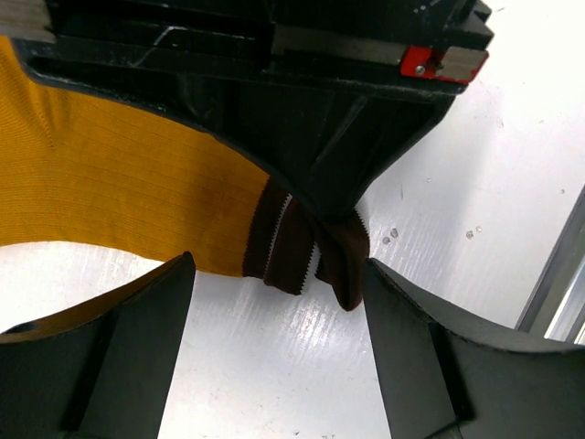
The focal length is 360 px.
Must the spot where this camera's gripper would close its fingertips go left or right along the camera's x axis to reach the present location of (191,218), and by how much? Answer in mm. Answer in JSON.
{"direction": "left", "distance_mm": 40}

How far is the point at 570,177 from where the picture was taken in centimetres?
17.6

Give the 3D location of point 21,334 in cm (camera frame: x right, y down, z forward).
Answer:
(-5.1, 2.1, 6.7)

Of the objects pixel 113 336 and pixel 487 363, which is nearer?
pixel 487 363

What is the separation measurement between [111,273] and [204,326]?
52mm

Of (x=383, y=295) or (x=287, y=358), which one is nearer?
(x=383, y=295)

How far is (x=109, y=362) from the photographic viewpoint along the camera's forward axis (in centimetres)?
8.2

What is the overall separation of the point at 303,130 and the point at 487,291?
13.9 cm

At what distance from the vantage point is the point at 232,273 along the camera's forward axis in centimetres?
17.4

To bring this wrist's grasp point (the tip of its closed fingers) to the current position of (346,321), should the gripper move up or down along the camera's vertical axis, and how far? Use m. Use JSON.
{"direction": "down", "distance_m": 0.033}

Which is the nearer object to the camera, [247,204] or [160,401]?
[160,401]

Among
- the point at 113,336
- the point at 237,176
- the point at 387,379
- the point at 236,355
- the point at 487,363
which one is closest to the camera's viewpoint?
the point at 487,363

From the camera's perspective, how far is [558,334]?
0.189 m

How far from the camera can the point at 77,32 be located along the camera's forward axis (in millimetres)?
68

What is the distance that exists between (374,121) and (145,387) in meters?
0.104

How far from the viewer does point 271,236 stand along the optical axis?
0.168 meters

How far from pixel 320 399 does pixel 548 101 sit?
0.188 meters

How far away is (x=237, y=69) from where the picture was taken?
0.077 metres

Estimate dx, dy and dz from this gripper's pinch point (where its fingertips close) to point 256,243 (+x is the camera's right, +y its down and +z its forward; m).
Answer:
(-0.010, -0.007, 0.019)

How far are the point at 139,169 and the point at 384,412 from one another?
178 millimetres

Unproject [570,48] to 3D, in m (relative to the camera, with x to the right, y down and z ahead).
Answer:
(0.130, -0.081, 0.165)

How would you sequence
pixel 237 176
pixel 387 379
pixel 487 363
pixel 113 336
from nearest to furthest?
1. pixel 487 363
2. pixel 113 336
3. pixel 387 379
4. pixel 237 176

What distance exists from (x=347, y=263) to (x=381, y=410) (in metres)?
0.094

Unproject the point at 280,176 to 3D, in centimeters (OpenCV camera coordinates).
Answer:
(-0.4, -1.6, 12.6)

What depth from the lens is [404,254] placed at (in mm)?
179

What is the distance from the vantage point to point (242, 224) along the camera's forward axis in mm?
167

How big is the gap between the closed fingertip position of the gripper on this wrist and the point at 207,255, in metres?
0.040
